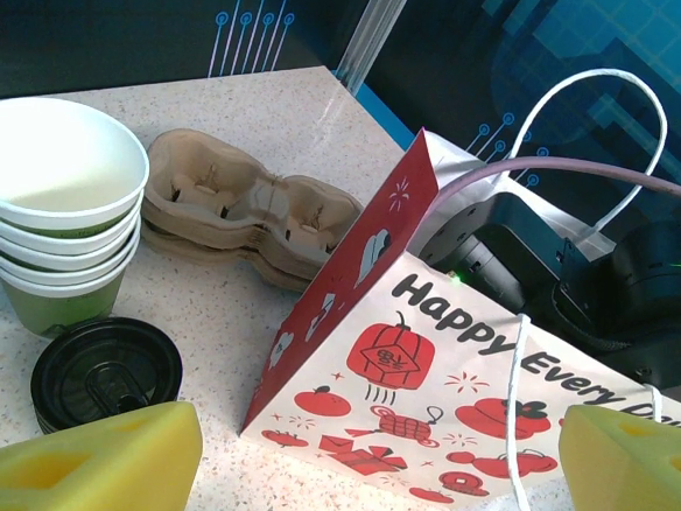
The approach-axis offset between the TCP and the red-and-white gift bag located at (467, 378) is 5in.
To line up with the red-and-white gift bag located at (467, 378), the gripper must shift right.
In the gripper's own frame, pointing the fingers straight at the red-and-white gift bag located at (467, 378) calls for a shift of 2in right and 4in down.
